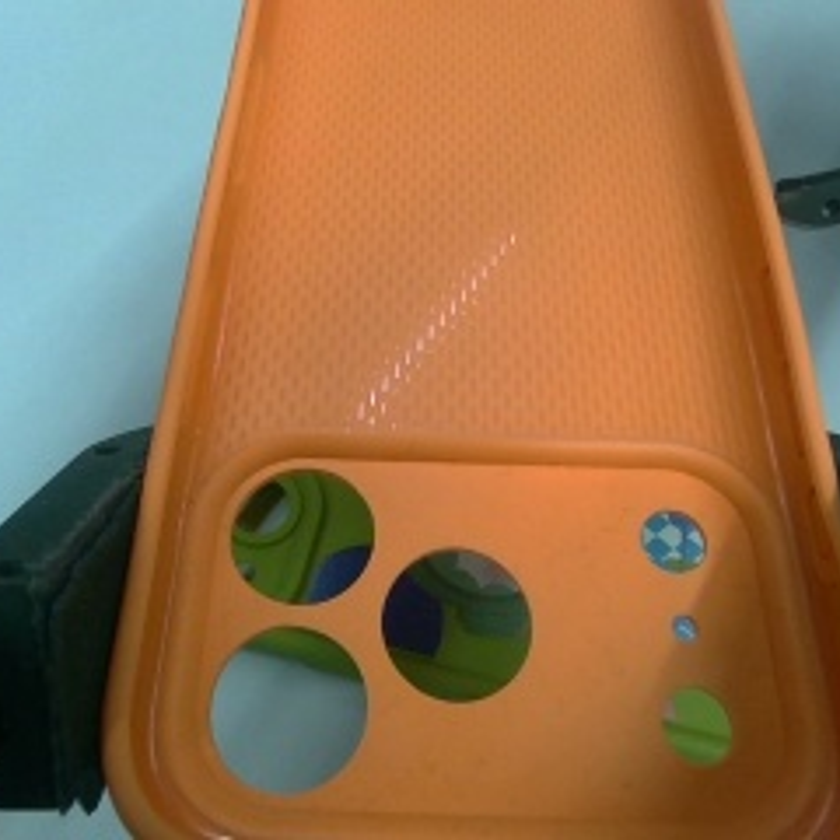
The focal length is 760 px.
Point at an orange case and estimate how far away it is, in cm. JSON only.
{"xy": [488, 323], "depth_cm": 9.1}
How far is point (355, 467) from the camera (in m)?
0.08
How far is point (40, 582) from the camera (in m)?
0.06
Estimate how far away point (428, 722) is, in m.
0.07
